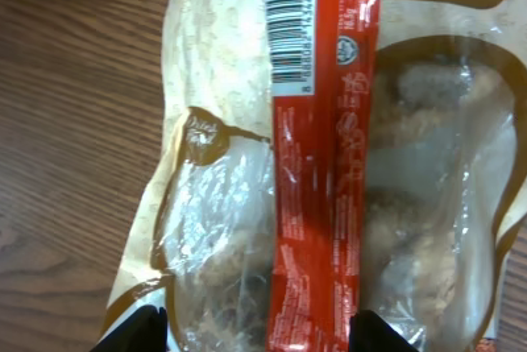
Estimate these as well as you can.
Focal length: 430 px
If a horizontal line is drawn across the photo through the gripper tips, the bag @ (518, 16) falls above it.
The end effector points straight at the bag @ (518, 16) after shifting 6.7 cm right and 6.2 cm up.
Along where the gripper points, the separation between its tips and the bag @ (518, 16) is 4.7 cm.
